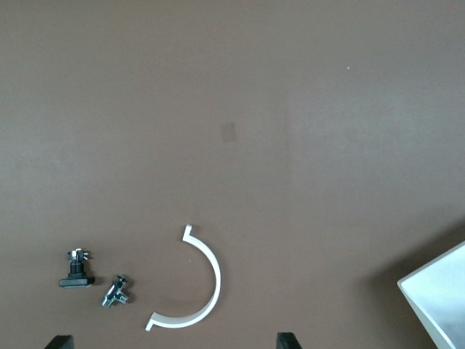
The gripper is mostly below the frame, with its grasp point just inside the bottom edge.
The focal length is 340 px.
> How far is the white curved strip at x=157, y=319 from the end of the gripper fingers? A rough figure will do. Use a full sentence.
The separation between the fingertips and the white curved strip at x=157, y=319 measures 17 inches.
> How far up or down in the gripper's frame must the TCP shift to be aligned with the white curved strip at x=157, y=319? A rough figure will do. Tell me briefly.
Move the gripper 6 inches down.
